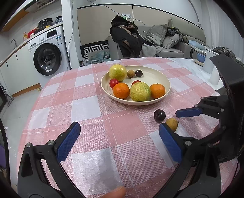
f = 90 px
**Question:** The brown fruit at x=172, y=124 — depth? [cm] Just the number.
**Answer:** 14

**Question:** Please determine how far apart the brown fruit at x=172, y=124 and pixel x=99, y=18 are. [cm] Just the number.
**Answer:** 197

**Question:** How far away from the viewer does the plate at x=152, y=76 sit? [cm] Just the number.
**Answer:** 30

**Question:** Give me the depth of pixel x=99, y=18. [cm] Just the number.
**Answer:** 130

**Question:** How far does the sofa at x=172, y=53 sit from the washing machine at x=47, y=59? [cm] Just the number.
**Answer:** 195

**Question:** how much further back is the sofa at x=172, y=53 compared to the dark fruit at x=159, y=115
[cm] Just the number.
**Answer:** 103

